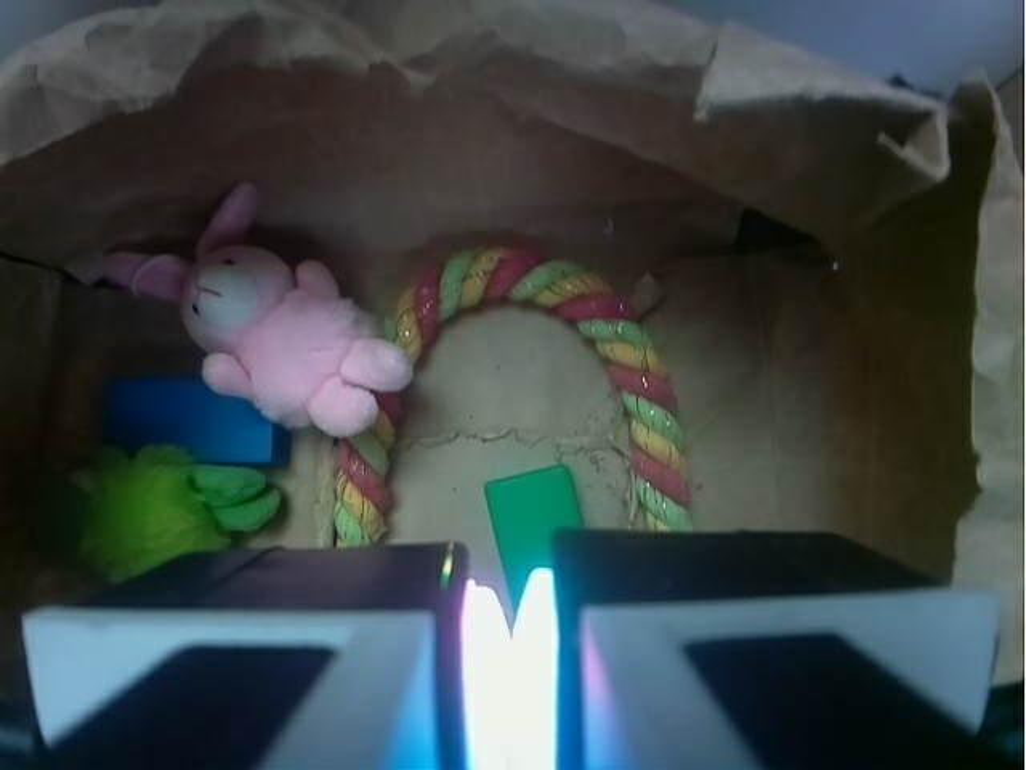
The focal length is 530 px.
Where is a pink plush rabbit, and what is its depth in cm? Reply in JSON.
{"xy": [294, 348], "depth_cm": 16.0}
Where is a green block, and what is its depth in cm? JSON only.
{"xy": [533, 504], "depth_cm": 18.8}
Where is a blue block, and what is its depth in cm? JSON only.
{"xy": [218, 429], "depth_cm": 18.2}
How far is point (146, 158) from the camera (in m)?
0.144
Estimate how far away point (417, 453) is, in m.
0.199
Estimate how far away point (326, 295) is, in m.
0.170
